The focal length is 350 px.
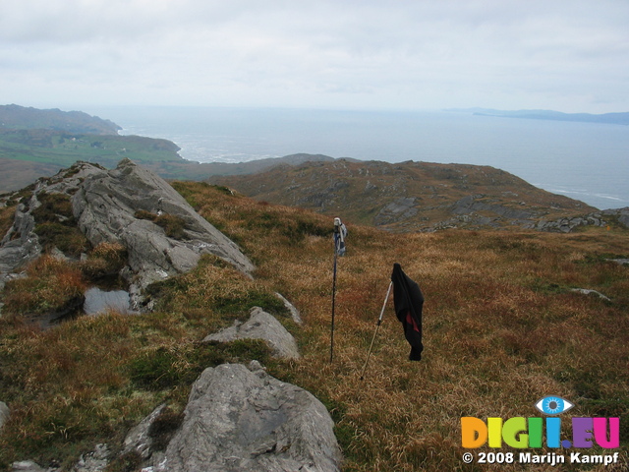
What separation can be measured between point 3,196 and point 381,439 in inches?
1752

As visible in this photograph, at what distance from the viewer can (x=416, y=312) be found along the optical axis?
28.1 feet

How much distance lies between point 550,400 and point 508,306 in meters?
6.26

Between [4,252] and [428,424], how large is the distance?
18.8 m

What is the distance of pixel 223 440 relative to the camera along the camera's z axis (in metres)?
6.21

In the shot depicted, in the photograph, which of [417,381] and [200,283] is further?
[200,283]

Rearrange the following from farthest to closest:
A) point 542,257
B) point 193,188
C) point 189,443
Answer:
point 193,188, point 542,257, point 189,443

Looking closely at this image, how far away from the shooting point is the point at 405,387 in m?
8.97

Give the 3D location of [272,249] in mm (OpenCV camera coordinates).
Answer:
(-2610, 829, 21734)

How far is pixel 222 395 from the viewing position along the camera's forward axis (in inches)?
283

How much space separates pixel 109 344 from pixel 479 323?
12075mm

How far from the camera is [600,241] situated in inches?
1172

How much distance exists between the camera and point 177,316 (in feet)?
37.5

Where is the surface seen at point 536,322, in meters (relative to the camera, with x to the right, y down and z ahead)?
(8.38, 3.25, 13.15)

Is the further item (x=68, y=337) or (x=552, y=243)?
(x=552, y=243)

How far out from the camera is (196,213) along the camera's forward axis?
72.0 feet

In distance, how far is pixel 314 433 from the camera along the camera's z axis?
6406mm

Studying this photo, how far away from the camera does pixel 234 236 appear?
22656 mm

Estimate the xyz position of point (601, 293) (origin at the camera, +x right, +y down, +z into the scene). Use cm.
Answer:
(1317, 263, 1594)

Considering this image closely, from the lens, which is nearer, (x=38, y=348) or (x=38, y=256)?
(x=38, y=348)

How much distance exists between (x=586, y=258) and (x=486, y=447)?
67.4ft

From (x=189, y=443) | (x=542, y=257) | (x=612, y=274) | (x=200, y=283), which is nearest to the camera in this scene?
(x=189, y=443)

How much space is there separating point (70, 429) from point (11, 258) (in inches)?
516
